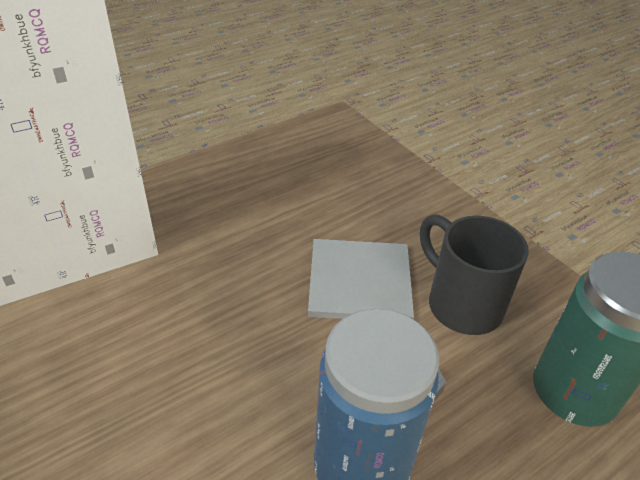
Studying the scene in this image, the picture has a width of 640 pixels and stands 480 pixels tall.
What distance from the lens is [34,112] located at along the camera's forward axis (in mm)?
432

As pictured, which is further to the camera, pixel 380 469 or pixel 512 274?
pixel 512 274

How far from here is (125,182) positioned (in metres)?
0.507

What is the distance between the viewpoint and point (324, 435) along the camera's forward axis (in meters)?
0.364

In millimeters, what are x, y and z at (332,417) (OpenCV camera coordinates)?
(7, 103, 341)

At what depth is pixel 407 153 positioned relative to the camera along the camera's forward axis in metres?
0.720

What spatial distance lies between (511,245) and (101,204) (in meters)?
0.357

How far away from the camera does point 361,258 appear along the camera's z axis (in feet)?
1.881

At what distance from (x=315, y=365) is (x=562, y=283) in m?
0.259

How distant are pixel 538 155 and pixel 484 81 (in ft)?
1.513

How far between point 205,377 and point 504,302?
0.257 metres

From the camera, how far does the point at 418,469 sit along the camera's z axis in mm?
428

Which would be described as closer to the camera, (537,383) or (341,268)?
(537,383)

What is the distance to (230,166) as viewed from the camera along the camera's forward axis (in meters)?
0.687

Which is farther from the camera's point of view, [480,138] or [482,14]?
[482,14]

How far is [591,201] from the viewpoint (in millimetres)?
1640

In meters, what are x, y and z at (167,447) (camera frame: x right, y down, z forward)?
(-0.112, 0.153, 0.434)
